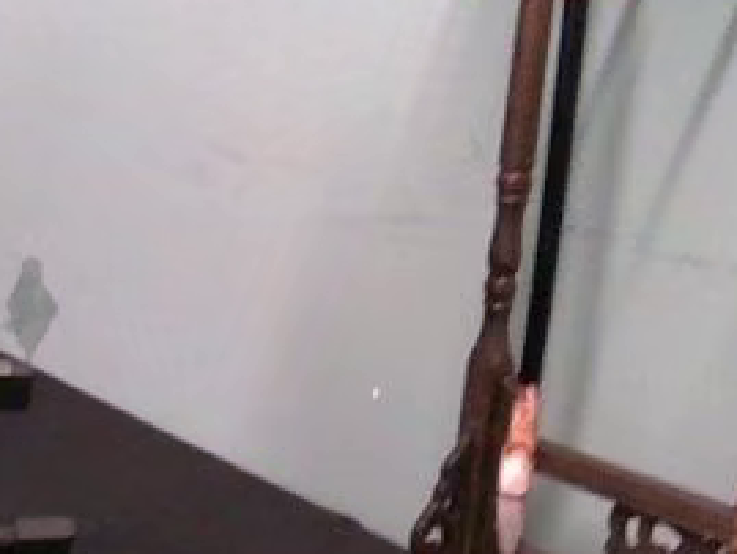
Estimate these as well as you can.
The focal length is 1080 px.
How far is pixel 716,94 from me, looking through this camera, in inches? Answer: 17 inches from the camera.
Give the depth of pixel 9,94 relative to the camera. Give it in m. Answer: It's about 0.74 meters away.
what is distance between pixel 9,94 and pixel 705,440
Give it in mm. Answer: Somewhere around 523 millimeters.
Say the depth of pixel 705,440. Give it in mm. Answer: About 441 millimeters from the camera.
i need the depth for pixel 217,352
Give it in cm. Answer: Pixel 217,352 sits about 63 centimeters away.
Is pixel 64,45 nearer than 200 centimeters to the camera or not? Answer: yes
